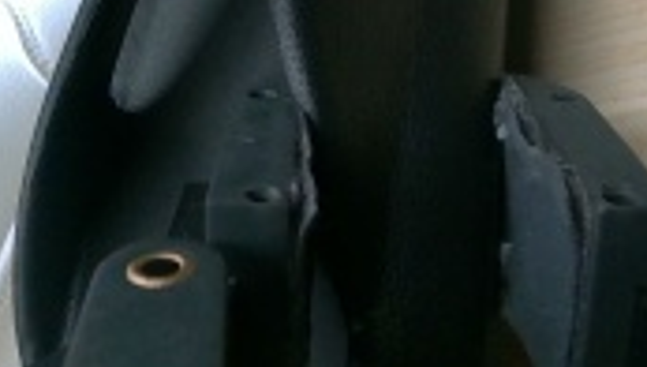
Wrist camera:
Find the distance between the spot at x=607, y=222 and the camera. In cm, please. 7.1 cm or so.
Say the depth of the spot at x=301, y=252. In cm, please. It's 7.8 cm away.
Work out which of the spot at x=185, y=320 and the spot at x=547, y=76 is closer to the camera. It looks like the spot at x=185, y=320 is nearer.
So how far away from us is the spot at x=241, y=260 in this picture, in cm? Somewhere near 7.6 cm.
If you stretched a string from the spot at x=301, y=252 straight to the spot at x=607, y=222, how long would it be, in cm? Around 2.8 cm.
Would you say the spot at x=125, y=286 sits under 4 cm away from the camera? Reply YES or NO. NO
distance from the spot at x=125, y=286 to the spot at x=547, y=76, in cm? Somewhere around 9.3 cm.
